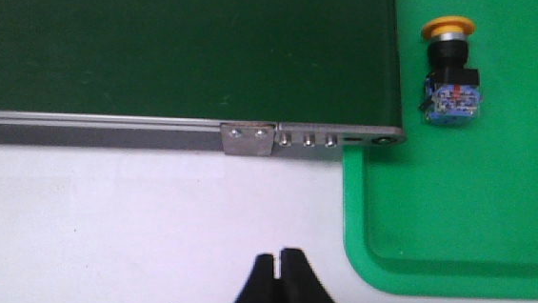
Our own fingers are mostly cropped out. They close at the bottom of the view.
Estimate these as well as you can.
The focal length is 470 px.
Question: How far in front of the end effector tip, along its axis, is the green conveyor belt at column 184, row 29, in m?
Answer: 0.200 meters.

Question: How far in front of the end effector tip, along its axis, is the button at column 450, row 73, in m?
Answer: 0.238 meters.

Question: How far in front of the end effector tip, along its axis, is the green tray at column 469, row 228, in m?
Answer: 0.202 meters.

Question: From the hand camera, give the button at column 450, row 73's vertical offset from the gripper centerline. Measure in m.
Answer: Up by 0.011 meters.

Question: Before approaching the green conveyor belt at column 184, row 29, how far must I move horizontally and vertically to be lined up, in m?
Answer: Left by 0.061 meters, up by 0.045 meters.

Question: does the tool need to go right to center on the button at column 450, row 73
Answer: Yes.

